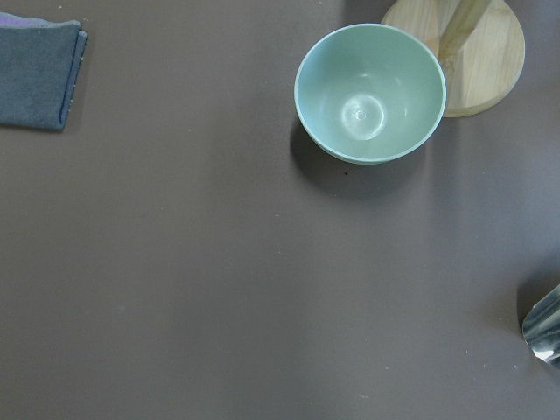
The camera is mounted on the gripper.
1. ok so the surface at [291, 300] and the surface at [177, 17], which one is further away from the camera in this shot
the surface at [177, 17]
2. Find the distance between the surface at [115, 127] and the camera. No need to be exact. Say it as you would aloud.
four hundred thirty-five millimetres
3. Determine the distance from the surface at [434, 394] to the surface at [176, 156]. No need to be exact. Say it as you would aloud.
three hundred thirty-nine millimetres
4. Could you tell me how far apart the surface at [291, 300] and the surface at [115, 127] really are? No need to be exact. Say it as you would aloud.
two hundred sixty-one millimetres
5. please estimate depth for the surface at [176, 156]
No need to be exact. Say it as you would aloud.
four hundred twenty-four millimetres
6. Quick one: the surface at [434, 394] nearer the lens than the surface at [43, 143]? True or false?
true
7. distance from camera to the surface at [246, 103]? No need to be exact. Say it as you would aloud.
four hundred twenty-nine millimetres
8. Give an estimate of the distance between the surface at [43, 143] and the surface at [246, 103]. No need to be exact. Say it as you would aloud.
two hundred twenty-four millimetres
